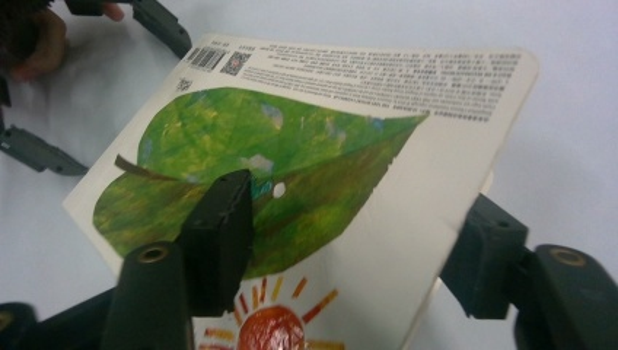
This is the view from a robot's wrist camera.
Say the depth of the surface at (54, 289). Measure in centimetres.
The depth is 16.3cm.

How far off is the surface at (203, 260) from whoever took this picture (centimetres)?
7.0cm, roughly.

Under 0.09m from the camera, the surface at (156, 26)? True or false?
False

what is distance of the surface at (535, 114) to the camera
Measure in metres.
It's 0.151m away.

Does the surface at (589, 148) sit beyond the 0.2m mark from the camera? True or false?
False

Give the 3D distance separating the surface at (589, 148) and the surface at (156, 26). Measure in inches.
9.4in

